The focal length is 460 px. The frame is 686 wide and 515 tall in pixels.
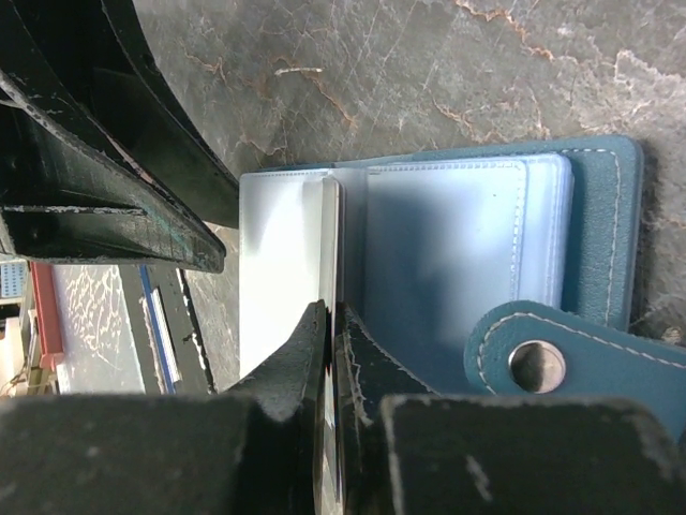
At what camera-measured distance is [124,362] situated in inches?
15.86

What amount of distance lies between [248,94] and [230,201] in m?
0.052

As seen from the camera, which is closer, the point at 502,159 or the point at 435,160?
the point at 502,159

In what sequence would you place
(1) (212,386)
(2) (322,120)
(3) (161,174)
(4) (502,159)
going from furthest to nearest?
(1) (212,386) → (3) (161,174) → (2) (322,120) → (4) (502,159)

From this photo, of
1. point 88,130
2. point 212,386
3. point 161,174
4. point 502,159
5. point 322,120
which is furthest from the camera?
point 212,386

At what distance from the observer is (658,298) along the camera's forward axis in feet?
0.313

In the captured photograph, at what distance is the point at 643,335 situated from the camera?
0.322 feet

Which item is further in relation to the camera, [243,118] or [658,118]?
[243,118]

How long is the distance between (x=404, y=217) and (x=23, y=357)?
3.275 feet

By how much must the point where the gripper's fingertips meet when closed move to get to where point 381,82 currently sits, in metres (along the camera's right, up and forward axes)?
(0.016, 0.075, 0.002)

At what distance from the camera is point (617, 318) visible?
97 mm

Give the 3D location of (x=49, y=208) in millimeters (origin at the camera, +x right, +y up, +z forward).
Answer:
(-107, 18, 167)

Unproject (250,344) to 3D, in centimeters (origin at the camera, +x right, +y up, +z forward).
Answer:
(-4.1, -3.8, 20.3)

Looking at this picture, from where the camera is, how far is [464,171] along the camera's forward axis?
12.0cm

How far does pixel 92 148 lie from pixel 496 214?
13.1 centimetres

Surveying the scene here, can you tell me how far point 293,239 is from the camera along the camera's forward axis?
17.3 centimetres

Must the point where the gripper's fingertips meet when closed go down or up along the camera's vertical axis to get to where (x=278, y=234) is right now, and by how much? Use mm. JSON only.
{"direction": "up", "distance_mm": 26}

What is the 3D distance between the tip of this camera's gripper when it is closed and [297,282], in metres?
0.027

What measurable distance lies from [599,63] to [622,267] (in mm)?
45

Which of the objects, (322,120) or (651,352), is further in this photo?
(322,120)

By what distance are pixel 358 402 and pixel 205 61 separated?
0.770 ft

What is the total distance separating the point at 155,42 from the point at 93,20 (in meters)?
0.142

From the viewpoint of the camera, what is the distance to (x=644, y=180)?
0.315 feet

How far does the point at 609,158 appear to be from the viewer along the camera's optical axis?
0.098 metres

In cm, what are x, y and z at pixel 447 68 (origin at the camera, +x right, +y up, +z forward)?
(3.0, 5.4, 13.2)

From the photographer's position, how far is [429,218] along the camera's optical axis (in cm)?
12.9

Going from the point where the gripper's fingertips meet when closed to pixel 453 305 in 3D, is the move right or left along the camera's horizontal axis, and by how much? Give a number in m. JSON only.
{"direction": "right", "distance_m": 0.033}
